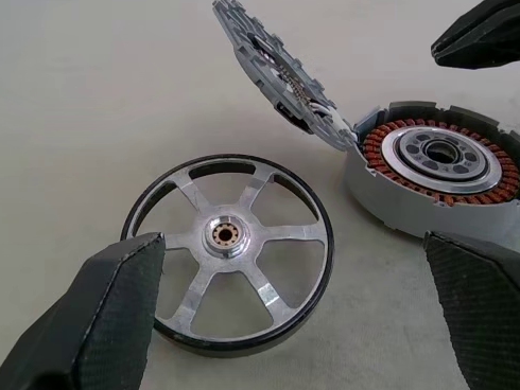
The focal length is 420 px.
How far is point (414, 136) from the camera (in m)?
0.215
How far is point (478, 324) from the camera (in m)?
0.080
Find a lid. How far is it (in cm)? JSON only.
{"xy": [252, 52], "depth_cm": 17.0}
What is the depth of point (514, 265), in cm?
7.4
